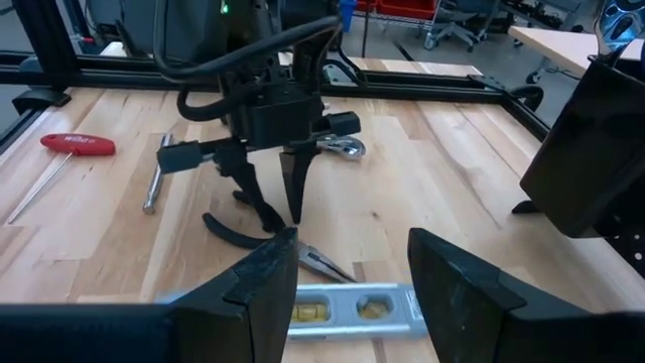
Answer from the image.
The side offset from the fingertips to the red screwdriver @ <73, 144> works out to 294 mm to the left.
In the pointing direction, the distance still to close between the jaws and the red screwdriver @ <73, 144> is 258 mm.
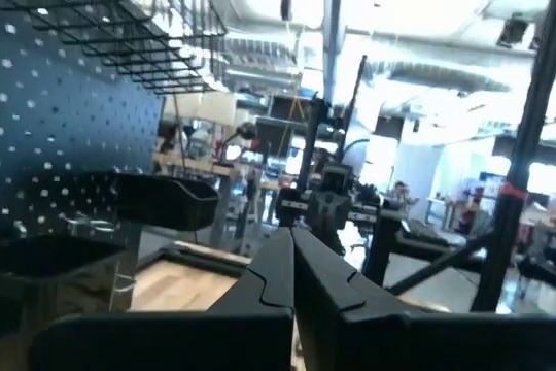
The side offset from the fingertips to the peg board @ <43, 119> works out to 204 mm to the left.
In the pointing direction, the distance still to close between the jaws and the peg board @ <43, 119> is 195 mm.
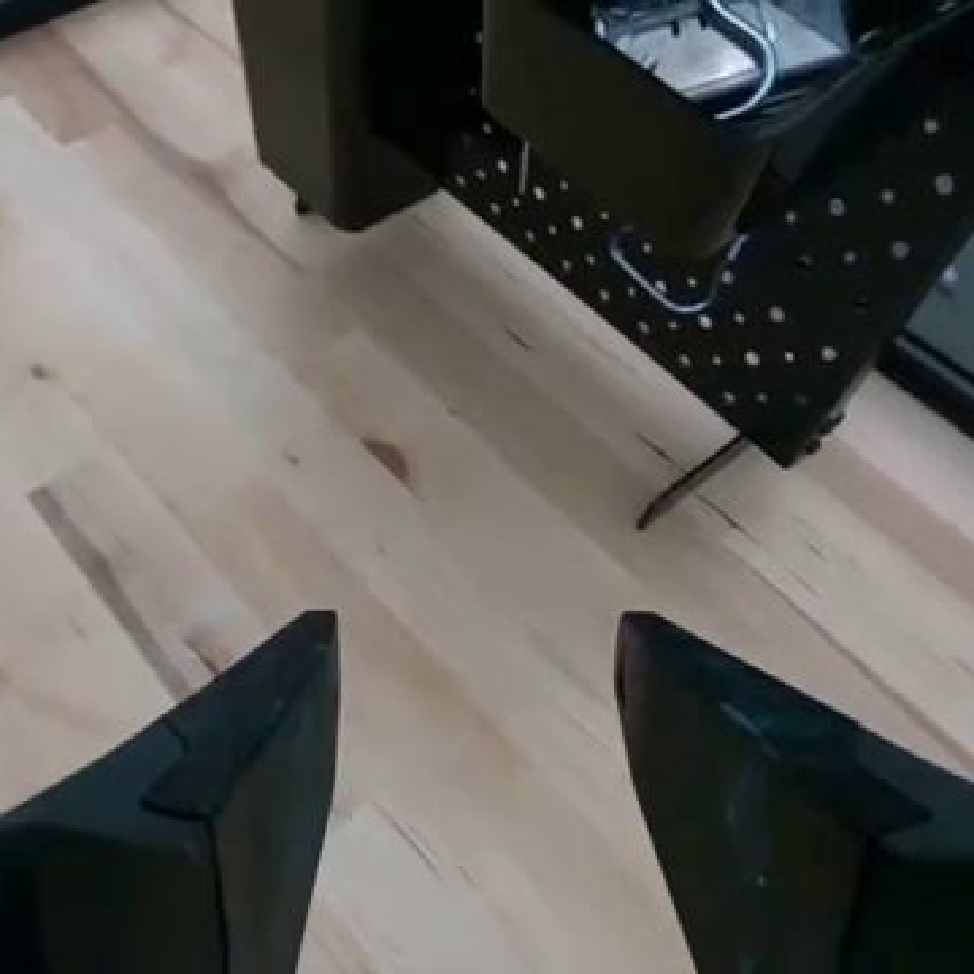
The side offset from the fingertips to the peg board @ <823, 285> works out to 141 mm to the right.
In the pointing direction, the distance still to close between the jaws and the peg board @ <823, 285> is 223 mm.
